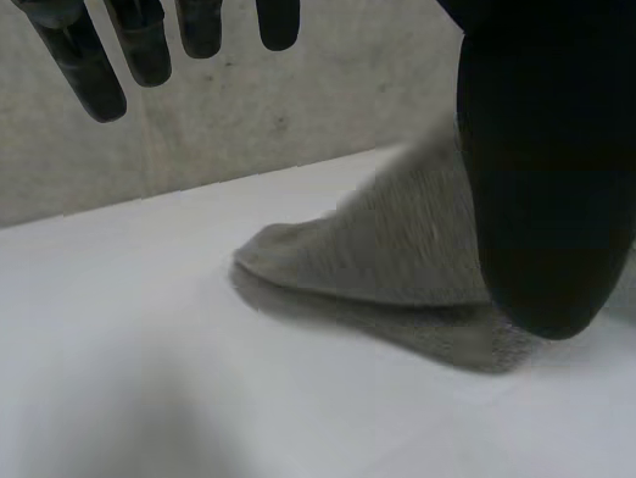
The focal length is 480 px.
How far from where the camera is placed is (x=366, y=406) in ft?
1.16

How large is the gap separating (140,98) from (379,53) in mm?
402

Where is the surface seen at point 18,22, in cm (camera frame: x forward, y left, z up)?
(53.3, 34.7, 25.1)

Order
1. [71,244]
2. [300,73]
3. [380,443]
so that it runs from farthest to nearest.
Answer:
[300,73], [71,244], [380,443]

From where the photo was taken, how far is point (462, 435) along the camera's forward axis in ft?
1.11

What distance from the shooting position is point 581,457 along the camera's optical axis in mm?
328

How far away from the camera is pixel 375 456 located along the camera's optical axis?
31.7 centimetres

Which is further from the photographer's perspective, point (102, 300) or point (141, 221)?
point (141, 221)

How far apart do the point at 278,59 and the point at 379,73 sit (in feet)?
0.64

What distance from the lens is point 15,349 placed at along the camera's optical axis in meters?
0.37

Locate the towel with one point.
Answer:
[395,255]

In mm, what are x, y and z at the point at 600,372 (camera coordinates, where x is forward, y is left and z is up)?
(400, -231, -109)

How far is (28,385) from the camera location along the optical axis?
33.9cm

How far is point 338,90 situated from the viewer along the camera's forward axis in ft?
2.57

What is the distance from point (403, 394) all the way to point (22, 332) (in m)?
0.31

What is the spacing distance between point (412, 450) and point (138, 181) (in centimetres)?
51.4

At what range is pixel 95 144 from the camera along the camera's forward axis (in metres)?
0.62

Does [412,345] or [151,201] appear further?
[151,201]
